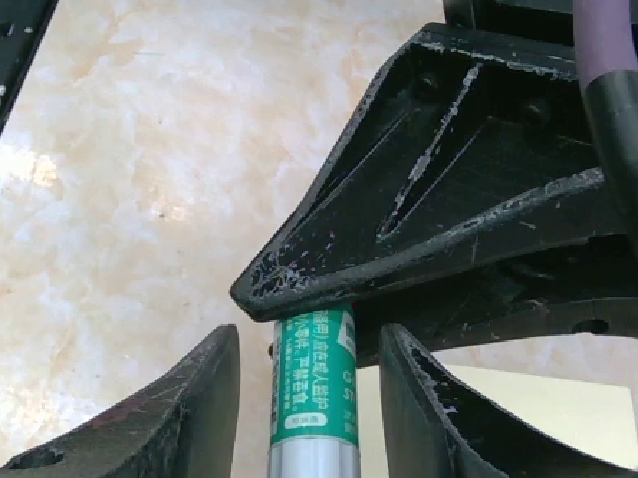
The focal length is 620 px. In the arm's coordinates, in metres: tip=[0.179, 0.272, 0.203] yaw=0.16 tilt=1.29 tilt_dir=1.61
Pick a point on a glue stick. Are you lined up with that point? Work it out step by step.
Glue stick: at (313, 409)
Spot straight below the gripper: (310, 341)
Gap right in the picture ≈ -0.005 m
Gap up in the picture ≈ -0.019 m
Picture right, in the arm's axes = (cos(yaw), sin(yaw)) = (cos(0.16), sin(0.16)) = (0.987, 0.159)
Picture up, in the arm's axes = (-sin(yaw), cos(yaw)) = (-0.159, 0.987)
Move = gap right · picture right + gap up · picture up = -0.005 · (0.987, 0.159) + (-0.019) · (-0.159, 0.987) = (-0.002, -0.020) m
Goal = tip + move = (0.179, 0.272) + (-0.002, -0.020) = (0.177, 0.252) m
Length of the move = √((-0.002)² + (-0.020)²) = 0.02010 m
Lined up (within 0.02 m)? 0.02010 ≥ 0.02, so no
